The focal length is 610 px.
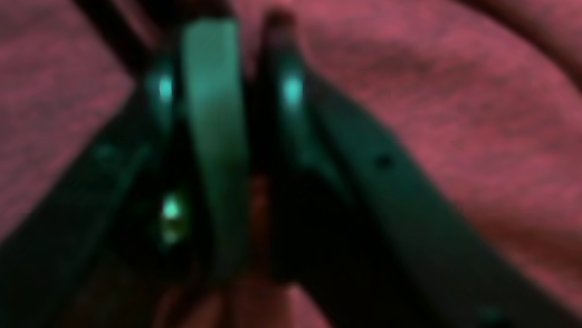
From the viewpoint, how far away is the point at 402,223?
73mm

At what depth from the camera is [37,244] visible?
68mm

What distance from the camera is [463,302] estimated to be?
0.062 meters

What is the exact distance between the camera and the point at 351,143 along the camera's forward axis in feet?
0.283

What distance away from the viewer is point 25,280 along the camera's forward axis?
2.48 inches

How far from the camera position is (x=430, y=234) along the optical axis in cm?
7.1

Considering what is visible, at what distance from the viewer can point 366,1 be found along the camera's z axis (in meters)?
0.141

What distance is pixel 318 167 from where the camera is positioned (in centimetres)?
8.7

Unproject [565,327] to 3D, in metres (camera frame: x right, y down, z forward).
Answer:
(0.025, 0.015, 0.061)

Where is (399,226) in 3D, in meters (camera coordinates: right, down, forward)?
(0.012, 0.007, 0.072)

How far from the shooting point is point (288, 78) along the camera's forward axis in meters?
0.100
